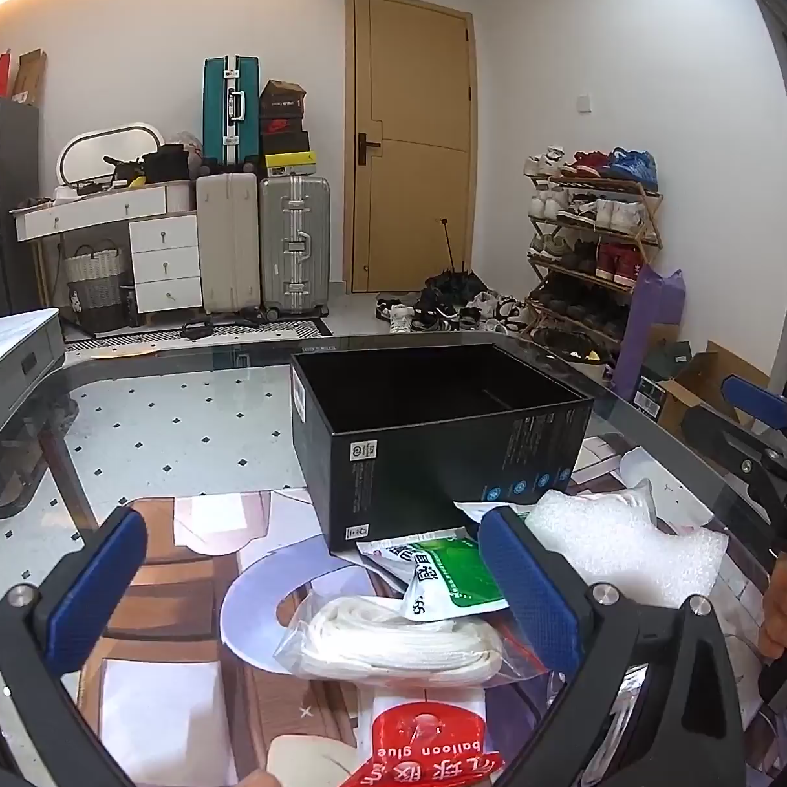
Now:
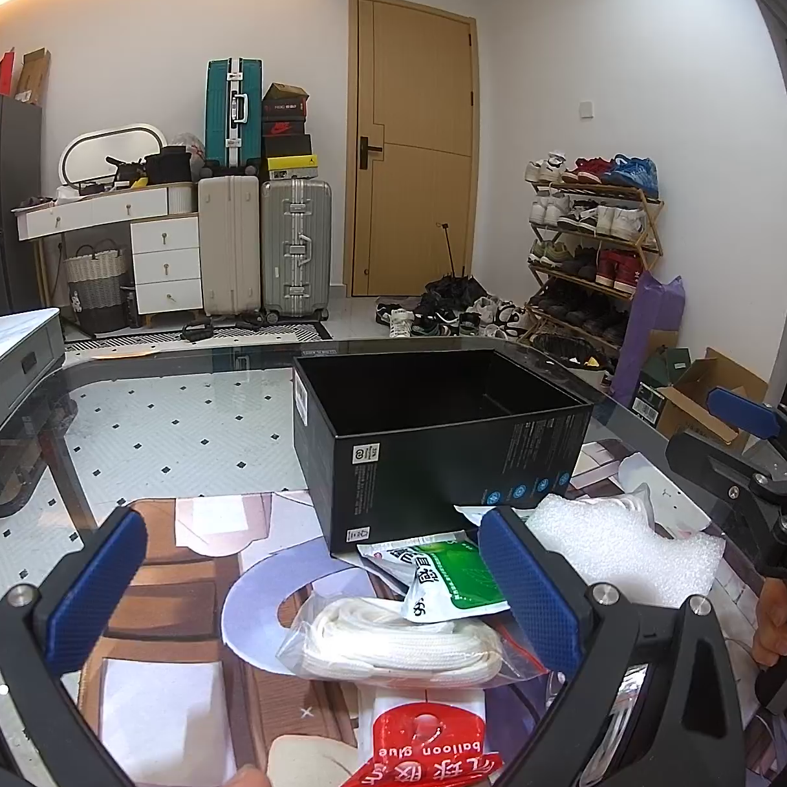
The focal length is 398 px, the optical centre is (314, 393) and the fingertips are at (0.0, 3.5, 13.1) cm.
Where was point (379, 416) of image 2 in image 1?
[377, 412]
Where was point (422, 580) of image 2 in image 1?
[421, 578]
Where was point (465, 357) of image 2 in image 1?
[464, 352]
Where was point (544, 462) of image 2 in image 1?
[544, 457]
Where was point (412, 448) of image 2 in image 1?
[411, 445]
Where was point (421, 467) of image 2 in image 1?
[420, 463]
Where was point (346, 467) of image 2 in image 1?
[344, 464]
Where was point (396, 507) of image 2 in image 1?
[395, 504]
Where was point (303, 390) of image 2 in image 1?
[301, 387]
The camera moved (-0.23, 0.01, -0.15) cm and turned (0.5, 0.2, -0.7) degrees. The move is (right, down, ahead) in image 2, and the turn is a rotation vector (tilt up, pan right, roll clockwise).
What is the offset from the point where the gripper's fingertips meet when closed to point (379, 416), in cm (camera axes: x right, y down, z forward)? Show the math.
Same point in image 1: (377, 412)
Lens distortion: small
With the camera's turn undone = (377, 412) rotated by (-0.5, -0.2, 0.7) degrees = (375, 416)
Disparity in x = 375 - 379 = -4 px, too small to triangulate
Estimated depth ≈ 29.7 cm
Right of the camera = (x - centre x) · depth / focal length = (379 - 314) · 29.7 / 398 = 4.9 cm
Down from the camera = (y - centre y) · depth / focal length = (416 - 393) · 29.7 / 398 = 1.7 cm
Offset = (right, down, depth) - fingertips = (4.9, 1.7, 29.7) - (0.0, 3.5, 13.1) = (4.9, -1.8, 16.6) cm
Would closing now pinch that exact spot? no
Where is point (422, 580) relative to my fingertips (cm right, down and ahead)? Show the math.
Same point in image 1: (421, 578)
Lens distortion: too large to triangulate
Estimated depth ≈ 15.5 cm
Right of the camera ≈ 4.7 cm
Down from the camera ≈ 8.1 cm
Offset = (right, down, depth) - fingertips = (4.7, 8.1, 15.5) - (0.0, 3.5, 13.1) = (4.7, 4.6, 2.4) cm
Would closing now pinch that exact spot? no
